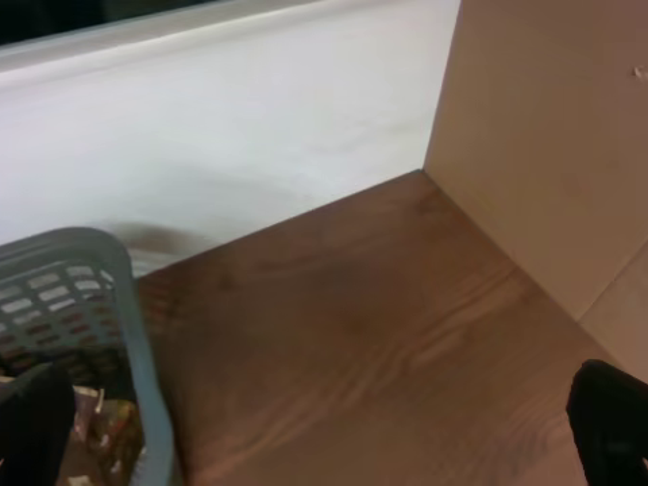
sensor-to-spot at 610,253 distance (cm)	58.1
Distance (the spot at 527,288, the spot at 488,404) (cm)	22.1
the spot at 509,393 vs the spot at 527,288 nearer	spot at 509,393
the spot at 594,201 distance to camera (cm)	57.7
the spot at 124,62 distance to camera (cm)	51.6
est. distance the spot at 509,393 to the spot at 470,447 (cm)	10.0
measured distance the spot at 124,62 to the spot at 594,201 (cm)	62.1
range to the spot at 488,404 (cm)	60.5
